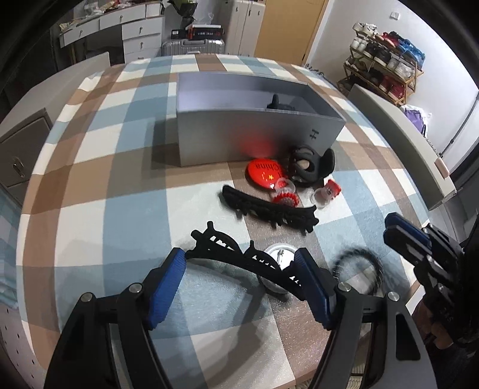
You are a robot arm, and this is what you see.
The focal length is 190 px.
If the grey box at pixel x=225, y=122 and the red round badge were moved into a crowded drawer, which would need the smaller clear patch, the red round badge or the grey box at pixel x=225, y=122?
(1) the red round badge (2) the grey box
1
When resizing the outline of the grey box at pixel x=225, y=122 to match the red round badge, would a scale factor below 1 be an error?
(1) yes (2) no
2
